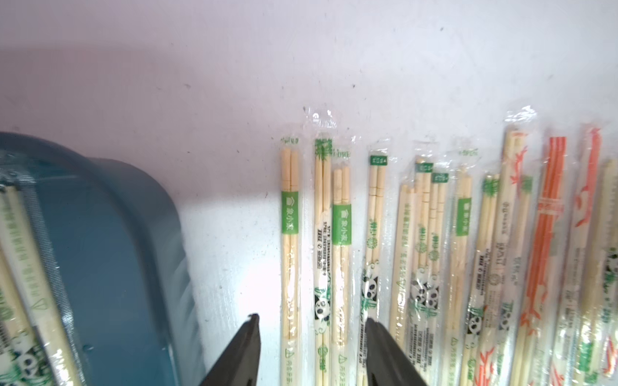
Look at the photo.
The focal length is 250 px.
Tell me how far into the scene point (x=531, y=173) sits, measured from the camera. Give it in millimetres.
183 mm
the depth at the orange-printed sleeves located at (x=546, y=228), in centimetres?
18.9 cm
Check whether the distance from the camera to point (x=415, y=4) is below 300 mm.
yes
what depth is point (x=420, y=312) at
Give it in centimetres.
18.4 cm
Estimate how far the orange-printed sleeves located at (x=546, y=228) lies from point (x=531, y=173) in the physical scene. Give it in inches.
1.7 in
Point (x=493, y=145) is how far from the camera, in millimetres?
177 mm
